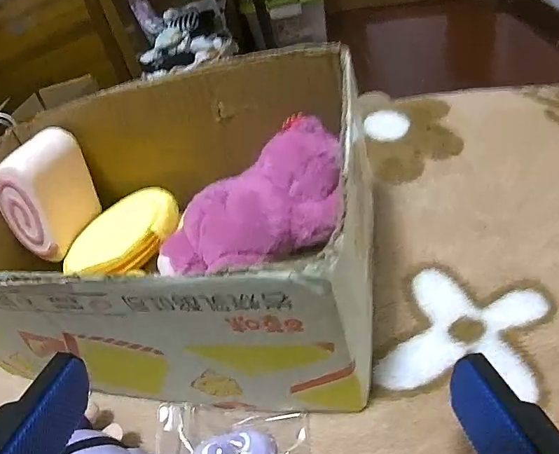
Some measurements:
Can you see whether pixel <506, 91> or pixel <497, 36> is farther from the camera?
pixel <497, 36>

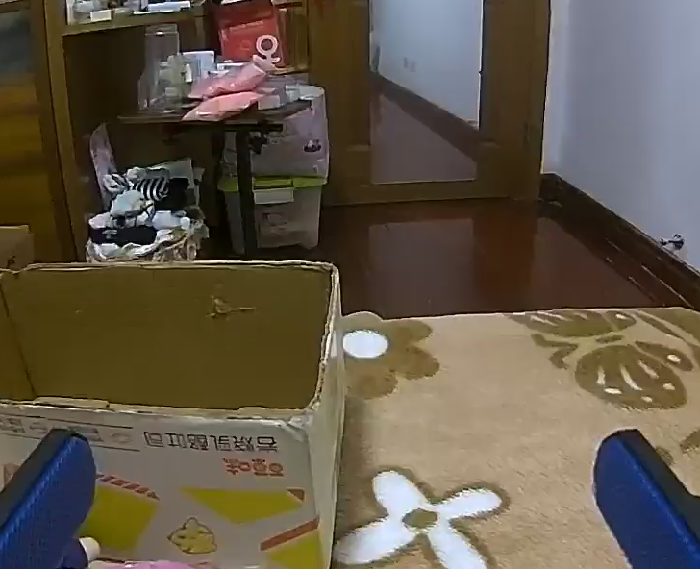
Can you see whether pixel <494, 299> or pixel <445, 99> is farther from the camera?
pixel <445, 99>

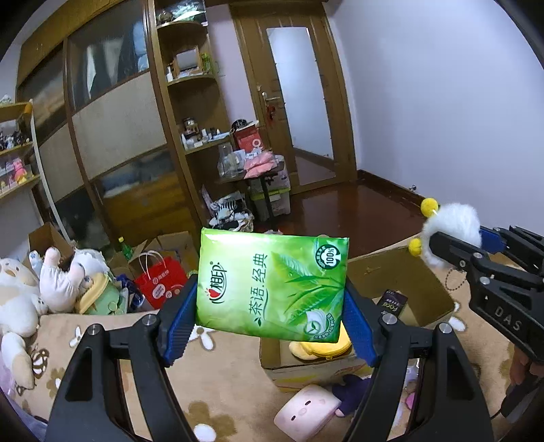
Can you see whether pixel <343, 179> or pixel <369, 271> is farther from the camera?
pixel <343, 179>

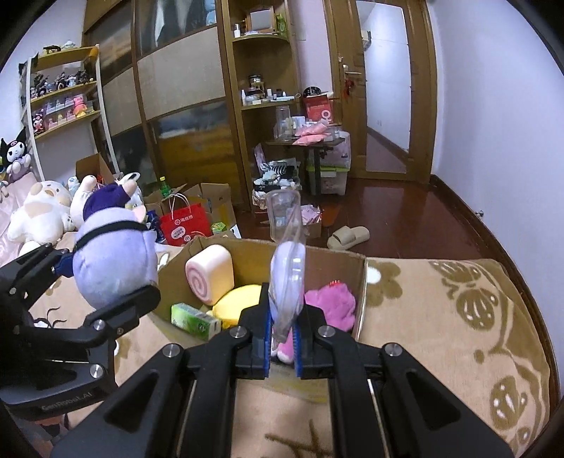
Can you see whether pixel <133, 91> or pixel <245, 259> is farther from the camera?
pixel <133, 91>

